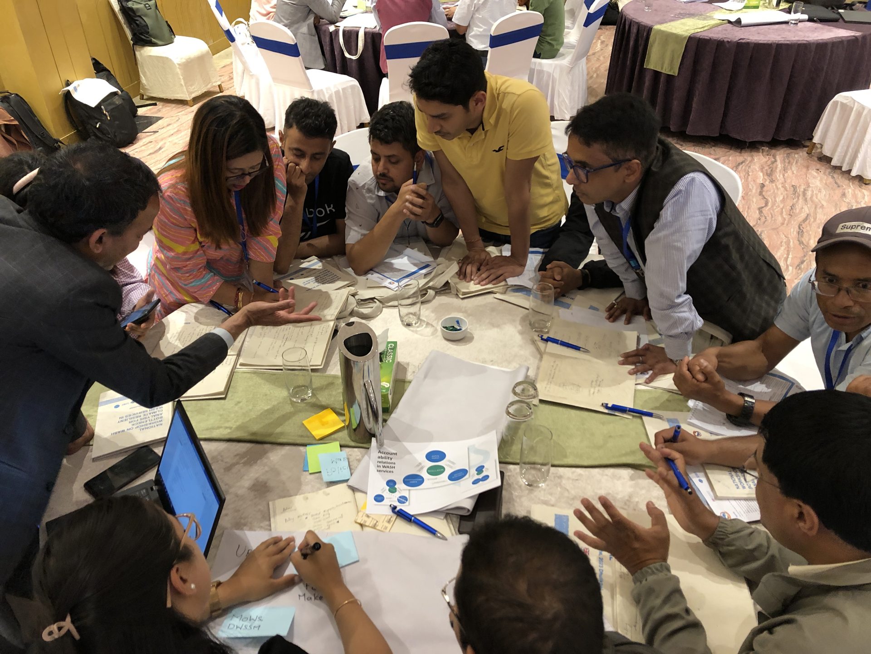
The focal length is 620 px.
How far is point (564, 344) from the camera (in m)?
1.827
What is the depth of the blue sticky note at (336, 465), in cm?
145.1
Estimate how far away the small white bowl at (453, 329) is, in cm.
188.0
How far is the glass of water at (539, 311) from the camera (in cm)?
189.7
